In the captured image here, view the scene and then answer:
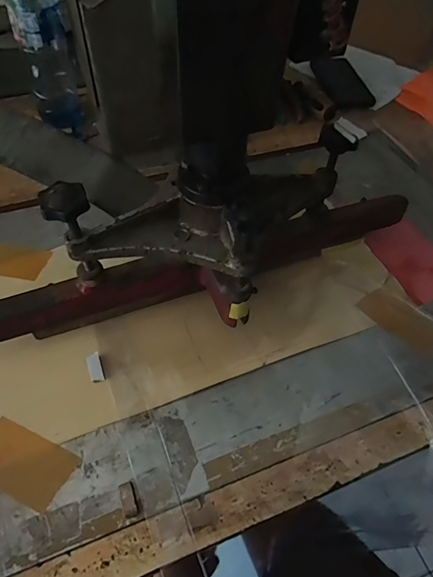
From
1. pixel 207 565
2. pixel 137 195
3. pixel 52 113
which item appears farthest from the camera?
pixel 52 113

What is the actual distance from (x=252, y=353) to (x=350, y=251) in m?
0.19

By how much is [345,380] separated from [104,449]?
0.766 ft

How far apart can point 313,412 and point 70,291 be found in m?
0.25

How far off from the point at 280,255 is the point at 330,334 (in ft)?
0.34

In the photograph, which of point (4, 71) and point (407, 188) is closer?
point (407, 188)

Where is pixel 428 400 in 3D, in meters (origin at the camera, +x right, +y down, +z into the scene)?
(0.204, 0.108, 0.377)

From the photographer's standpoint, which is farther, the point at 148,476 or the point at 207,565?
the point at 207,565

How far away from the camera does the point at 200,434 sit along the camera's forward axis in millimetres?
349

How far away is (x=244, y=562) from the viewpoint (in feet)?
1.96

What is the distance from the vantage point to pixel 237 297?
0.35 meters

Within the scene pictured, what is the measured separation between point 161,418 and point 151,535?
0.09 m

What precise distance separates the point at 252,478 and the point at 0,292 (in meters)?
0.32

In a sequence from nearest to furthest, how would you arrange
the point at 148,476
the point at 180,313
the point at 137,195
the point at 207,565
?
the point at 148,476 < the point at 137,195 < the point at 180,313 < the point at 207,565

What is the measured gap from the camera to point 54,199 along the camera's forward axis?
27.9 centimetres

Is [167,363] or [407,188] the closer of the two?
[167,363]

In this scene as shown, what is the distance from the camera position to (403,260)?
0.48m

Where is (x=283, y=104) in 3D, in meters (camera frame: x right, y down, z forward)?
(0.112, -0.307, 0.651)

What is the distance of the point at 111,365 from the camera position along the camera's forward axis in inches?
15.00

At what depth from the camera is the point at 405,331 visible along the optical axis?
41.0 centimetres

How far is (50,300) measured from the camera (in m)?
0.36

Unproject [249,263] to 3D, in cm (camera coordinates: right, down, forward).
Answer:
(2.6, -2.0, 30.8)

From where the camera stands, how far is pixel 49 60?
1.923 ft
